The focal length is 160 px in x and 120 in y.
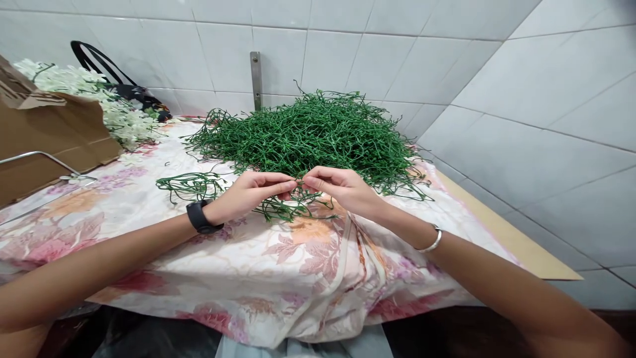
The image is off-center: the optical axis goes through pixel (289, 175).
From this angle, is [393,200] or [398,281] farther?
[393,200]

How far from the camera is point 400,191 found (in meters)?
0.309

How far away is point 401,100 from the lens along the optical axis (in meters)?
0.556

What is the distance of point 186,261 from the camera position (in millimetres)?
188

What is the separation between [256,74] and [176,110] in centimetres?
36.4

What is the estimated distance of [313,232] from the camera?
220mm

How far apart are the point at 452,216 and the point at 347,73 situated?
580 millimetres

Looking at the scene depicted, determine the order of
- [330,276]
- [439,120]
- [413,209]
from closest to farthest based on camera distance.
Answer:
1. [330,276]
2. [413,209]
3. [439,120]

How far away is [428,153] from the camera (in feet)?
2.091

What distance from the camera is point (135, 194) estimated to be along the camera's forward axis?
27.5 centimetres

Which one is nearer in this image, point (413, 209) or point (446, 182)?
point (413, 209)

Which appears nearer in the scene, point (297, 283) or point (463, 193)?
point (297, 283)

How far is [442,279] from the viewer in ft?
0.625

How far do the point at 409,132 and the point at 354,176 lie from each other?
0.684m

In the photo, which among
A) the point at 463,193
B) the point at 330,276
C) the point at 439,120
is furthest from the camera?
the point at 439,120

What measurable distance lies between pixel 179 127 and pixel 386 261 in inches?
27.61

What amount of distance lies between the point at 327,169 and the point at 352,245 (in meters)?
0.138

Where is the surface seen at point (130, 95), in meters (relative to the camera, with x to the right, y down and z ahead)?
(-0.468, -0.315, 0.463)

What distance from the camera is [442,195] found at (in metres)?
0.299

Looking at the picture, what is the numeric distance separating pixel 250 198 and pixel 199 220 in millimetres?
62

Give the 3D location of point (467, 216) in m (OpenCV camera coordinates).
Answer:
(0.298, 0.089, 0.262)

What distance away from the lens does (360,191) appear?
18.1cm

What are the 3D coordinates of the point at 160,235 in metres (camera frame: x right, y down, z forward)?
(-0.133, 0.081, 0.163)
